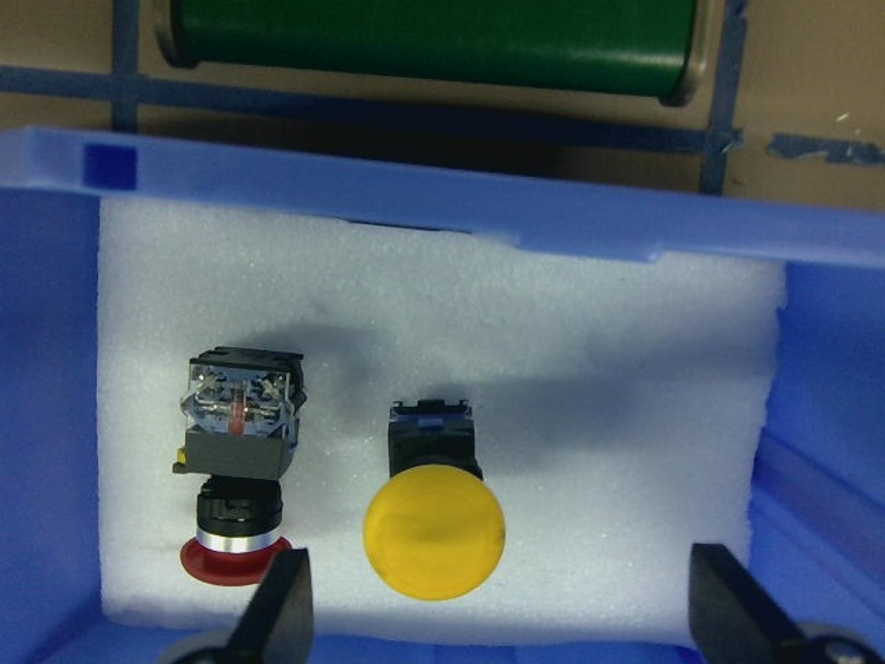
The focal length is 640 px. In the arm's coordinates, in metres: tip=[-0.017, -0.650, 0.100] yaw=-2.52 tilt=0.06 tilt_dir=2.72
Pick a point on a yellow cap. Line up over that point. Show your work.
Yellow cap: at (434, 522)
Going straight down, the gripper lands at: (489, 531)
Gap right in the image ≈ -0.015 m
Gap up in the image ≈ 0.003 m
Image right, in the arm's axes = (cos(yaw), sin(yaw)) = (cos(-2.52), sin(-2.52)) = (-0.813, -0.582)
Image up, in the arm's axes = (-sin(yaw), cos(yaw)) = (0.582, -0.813)
Move = gap right · image right + gap up · image up = -0.015 · (-0.813, -0.582) + 0.003 · (0.582, -0.813) = (0.014, 0.006) m
Goal = tip + move = (-0.017, -0.650) + (0.014, 0.006) = (-0.003, -0.644) m
Length of the move = √(0.014² + 0.006²) = 0.015 m
Lined up already (within 0.02 m)? 0.015 < 0.02, so yes
